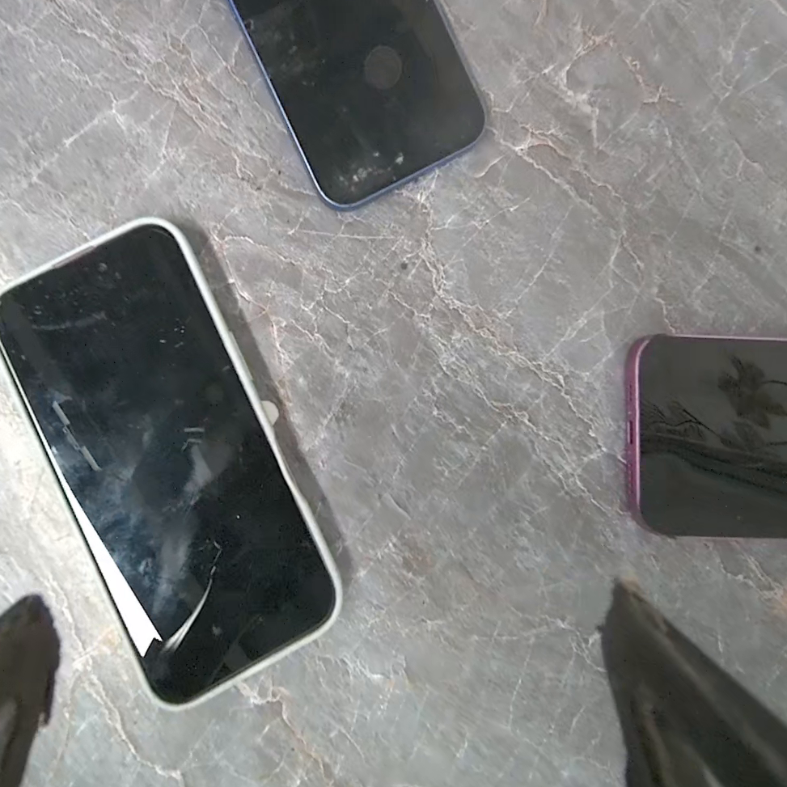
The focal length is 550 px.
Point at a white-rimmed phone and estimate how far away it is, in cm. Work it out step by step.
Location: (117, 350)
Endpoints: (73, 251), (260, 667)
Span in pixels = √((260 − 73)² + (667 − 251)²) = 456 px
Real span ≈ 15.0 cm
Distance = focal length × real span ÷ span in pixels = 550 × 15.0 ÷ 456 = 18.1 cm
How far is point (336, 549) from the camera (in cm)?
20.3
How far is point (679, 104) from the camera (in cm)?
22.2
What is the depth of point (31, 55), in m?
0.205
